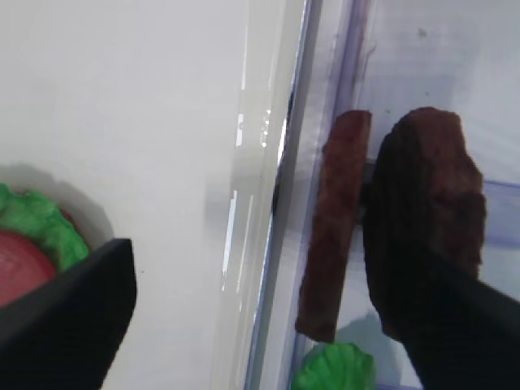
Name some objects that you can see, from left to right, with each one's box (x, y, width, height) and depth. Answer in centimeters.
1. red tomato: [0, 231, 56, 75]; 19.1 cm
2. clear plastic container: [253, 0, 267, 390]; 19.8 cm
3. dark brown meat piece: [296, 110, 75, 232]; 12.6 cm
4. dark brown meat piece: [363, 107, 123, 233]; 12.2 cm

